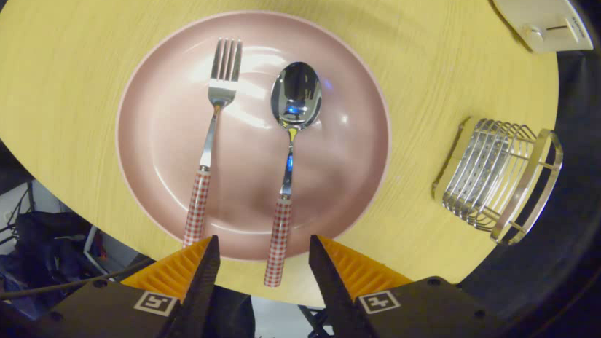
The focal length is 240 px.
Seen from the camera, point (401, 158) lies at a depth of 182 millimeters.
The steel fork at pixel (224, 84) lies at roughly 153 millimeters from the camera.
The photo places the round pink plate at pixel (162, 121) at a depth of 154 millimeters.
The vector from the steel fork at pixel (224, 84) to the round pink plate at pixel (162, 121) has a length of 58 millimeters.
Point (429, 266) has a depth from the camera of 229 millimeters.
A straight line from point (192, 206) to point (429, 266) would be 262 millimeters long.
